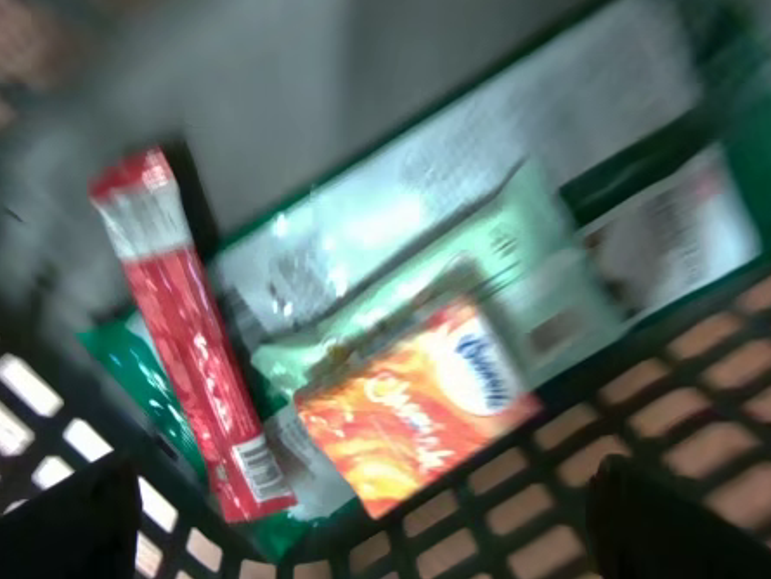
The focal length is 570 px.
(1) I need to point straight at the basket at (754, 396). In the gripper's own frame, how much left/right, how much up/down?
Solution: Right: 5.9 inches / down: 2.4 inches.
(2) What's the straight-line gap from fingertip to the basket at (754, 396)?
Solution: About 7.6 inches.
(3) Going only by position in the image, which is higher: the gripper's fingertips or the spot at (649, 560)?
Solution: The gripper's fingertips.
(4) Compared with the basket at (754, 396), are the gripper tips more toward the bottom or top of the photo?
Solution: Bottom.
